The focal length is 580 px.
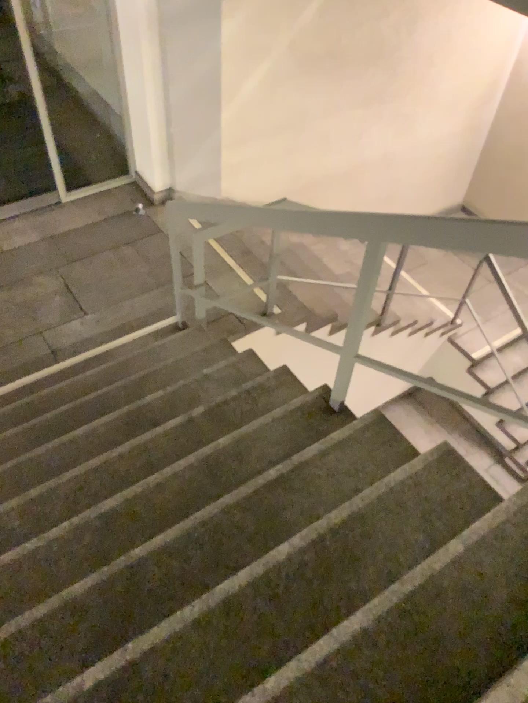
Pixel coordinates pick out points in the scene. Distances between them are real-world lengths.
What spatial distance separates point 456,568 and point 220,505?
0.76m

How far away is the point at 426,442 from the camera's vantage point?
6.68 feet

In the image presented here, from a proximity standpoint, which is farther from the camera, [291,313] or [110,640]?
[291,313]

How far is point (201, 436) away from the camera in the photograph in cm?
237

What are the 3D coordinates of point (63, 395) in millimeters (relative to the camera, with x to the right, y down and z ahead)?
(-1075, 276, 3104)

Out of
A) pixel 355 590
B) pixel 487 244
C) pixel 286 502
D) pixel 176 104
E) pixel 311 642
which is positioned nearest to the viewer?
pixel 487 244

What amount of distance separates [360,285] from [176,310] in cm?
180

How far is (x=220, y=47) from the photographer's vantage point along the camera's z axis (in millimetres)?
4215

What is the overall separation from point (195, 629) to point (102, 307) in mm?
2881

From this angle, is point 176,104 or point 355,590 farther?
point 176,104

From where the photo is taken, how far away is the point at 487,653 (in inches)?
52.3

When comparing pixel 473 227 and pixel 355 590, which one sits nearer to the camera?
pixel 473 227

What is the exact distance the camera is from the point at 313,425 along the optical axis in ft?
7.51

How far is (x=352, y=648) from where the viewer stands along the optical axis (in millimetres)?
1320

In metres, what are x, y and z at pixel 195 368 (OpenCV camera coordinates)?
(-0.36, 0.13, 3.05)

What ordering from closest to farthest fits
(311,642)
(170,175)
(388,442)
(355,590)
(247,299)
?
(311,642)
(355,590)
(388,442)
(247,299)
(170,175)

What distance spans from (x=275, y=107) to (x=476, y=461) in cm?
391

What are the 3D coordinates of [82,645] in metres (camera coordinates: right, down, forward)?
(-0.49, 0.82, 1.57)

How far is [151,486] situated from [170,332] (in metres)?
1.69

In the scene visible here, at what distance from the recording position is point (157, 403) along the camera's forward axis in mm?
2738

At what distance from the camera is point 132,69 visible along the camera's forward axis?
4.03 metres

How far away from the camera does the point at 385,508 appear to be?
1744 mm

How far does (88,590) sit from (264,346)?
2.45 meters
